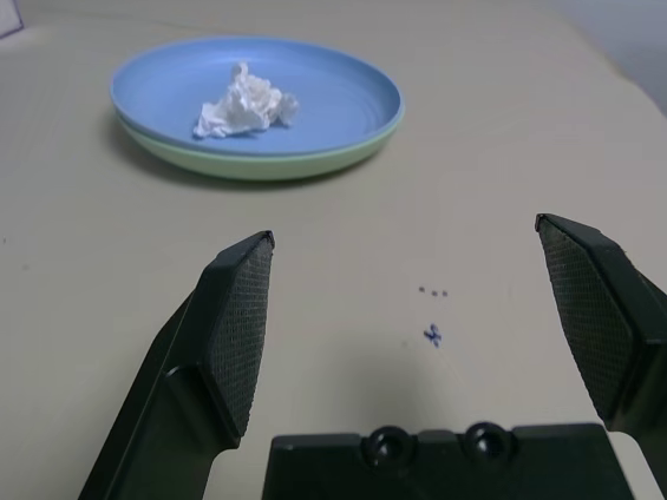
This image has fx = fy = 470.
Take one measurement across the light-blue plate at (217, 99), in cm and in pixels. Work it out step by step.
Actual size ≈ 19.6 cm
Endpoints: (112, 99), (401, 99)
Size in the image = 401 - 112 = 289 px
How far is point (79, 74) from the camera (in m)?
0.40
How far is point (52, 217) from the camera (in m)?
0.24
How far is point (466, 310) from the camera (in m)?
0.23
